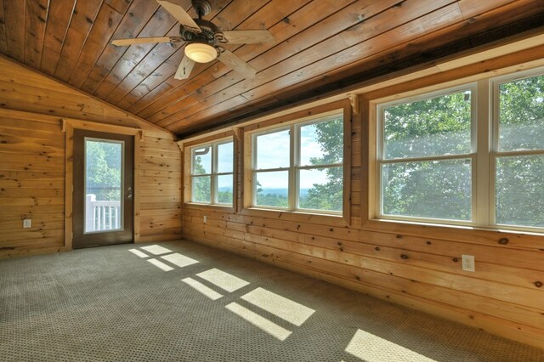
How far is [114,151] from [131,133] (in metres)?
0.43

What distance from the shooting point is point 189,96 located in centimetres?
376

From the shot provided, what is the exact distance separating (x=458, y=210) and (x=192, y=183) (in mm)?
4526

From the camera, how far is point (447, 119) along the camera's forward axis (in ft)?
7.40

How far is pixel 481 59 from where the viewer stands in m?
1.97

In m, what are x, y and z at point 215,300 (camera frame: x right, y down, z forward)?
(-0.51, 1.08, 2.45)

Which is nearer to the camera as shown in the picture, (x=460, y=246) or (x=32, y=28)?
(x=460, y=246)

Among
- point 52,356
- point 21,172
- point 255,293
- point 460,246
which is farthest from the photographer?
point 21,172

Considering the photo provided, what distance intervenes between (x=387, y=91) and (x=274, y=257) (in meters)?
2.33

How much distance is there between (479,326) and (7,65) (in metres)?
6.19

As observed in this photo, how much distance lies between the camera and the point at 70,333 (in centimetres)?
187

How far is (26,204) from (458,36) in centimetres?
549

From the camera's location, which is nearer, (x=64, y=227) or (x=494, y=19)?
(x=494, y=19)

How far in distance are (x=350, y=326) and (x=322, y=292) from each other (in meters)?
0.64

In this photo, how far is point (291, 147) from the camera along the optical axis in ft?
11.4

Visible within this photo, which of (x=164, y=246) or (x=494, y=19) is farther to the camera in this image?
(x=164, y=246)

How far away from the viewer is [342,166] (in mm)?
2906

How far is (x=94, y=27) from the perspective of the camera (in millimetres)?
2719

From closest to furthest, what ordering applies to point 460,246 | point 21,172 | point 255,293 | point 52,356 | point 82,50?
point 52,356, point 460,246, point 255,293, point 82,50, point 21,172

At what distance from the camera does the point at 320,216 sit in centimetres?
300

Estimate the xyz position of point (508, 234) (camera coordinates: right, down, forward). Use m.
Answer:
(1.64, 0.37, 1.87)

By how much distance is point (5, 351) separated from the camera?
166 centimetres

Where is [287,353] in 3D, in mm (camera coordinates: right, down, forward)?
(99, 1078, 1695)
